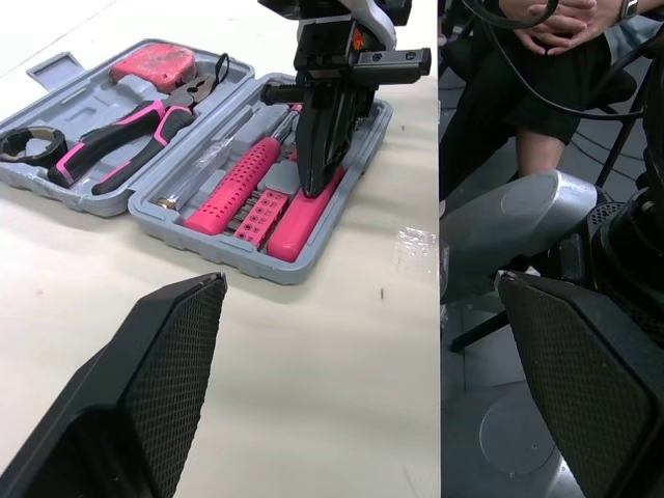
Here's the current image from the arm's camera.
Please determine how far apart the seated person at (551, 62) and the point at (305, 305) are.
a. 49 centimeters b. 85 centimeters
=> b.
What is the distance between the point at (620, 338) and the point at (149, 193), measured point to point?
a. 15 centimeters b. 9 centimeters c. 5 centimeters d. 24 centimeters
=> d.
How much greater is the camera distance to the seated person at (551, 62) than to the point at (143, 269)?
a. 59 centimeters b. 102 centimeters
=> a.
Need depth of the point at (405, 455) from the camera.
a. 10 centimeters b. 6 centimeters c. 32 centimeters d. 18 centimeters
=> d.
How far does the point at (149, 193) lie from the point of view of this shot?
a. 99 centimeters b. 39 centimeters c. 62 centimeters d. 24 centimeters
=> d.
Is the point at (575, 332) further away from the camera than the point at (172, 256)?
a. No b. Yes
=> a.
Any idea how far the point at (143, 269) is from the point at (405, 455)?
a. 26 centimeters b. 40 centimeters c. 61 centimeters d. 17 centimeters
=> d.
